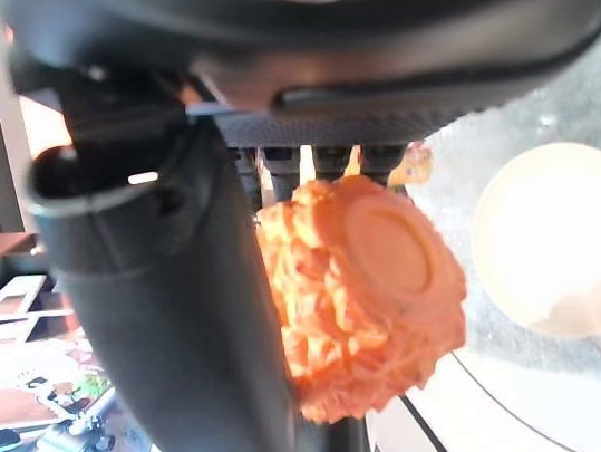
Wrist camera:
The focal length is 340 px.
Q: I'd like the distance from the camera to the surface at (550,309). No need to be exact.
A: The depth of the surface at (550,309) is 32 centimeters.
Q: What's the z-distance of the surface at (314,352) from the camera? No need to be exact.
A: From the viewpoint of this photo, the surface at (314,352) is 8 centimeters away.
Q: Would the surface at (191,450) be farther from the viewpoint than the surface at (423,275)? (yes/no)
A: No.
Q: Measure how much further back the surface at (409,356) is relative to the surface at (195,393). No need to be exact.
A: The extra depth of the surface at (409,356) over the surface at (195,393) is 3 centimeters.
